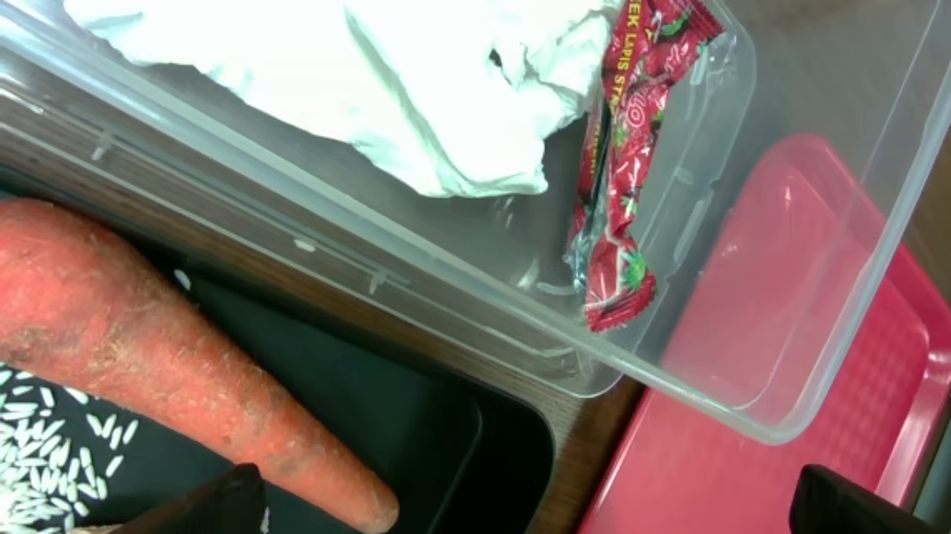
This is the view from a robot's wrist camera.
**Question:** Give the fingertip-relative position of the carrot, gripper frame. (in cm) Format: JSON Use signs: + is right and up and forward.
**Answer:** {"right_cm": -9.9, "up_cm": 1.1, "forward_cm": 3.8}

**Question:** Exercise: find the lateral displacement from the fingertips to the red wrapper at (663,27). (in cm) Format: JSON Use signs: + is right.
**Answer:** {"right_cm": 4.6}

**Question:** What's the approach distance from the fingertips to the red wrapper at (663,27)? (in cm) Format: JSON
**Answer:** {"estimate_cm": 14.2}

**Question:** wrist camera vertical offset from the gripper axis to the red wrapper at (663,27)
(in cm) Format: JSON Count up as positive.
**Answer:** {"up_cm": 7.6}

